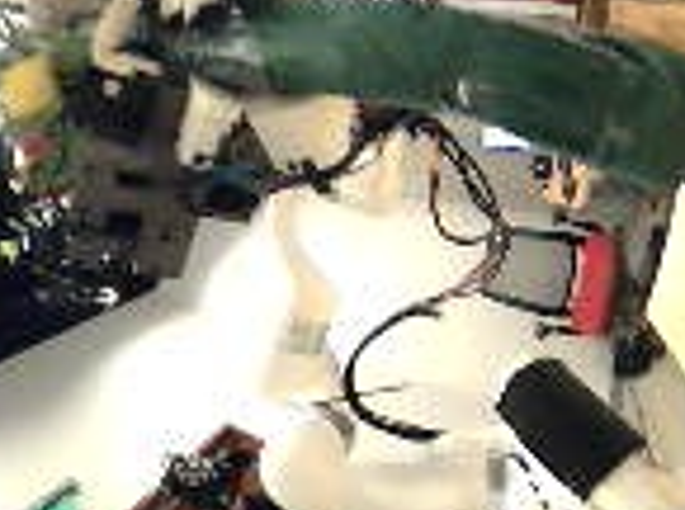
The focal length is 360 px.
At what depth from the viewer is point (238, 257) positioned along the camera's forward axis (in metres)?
3.444

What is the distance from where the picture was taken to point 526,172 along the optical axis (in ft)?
7.344

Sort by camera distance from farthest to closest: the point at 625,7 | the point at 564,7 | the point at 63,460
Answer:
the point at 564,7 → the point at 63,460 → the point at 625,7

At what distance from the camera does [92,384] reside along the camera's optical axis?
6.541ft

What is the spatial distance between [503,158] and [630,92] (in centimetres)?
248.0

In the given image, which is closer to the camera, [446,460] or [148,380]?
[446,460]

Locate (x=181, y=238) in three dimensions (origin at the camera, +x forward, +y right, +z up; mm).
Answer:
(202, -95, 9)

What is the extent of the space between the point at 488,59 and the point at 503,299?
6.448 ft

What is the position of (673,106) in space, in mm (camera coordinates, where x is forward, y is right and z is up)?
(71, 92, 40)

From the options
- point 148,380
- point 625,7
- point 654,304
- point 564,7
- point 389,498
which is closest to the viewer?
point 625,7

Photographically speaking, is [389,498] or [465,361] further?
[465,361]

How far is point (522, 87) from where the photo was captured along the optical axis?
0.305ft

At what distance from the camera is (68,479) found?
1.319 metres

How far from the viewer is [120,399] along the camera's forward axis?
75.75 inches

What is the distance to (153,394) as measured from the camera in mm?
2006

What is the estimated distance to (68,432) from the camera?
1.598m

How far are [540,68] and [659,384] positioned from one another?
2.093 metres

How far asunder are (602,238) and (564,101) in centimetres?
179.7

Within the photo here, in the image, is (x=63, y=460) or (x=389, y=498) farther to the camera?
(x=63, y=460)

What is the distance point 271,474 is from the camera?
38.9 cm

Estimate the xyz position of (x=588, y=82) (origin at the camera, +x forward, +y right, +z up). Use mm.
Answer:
(83, 71, 49)

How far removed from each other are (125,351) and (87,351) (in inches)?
12.60
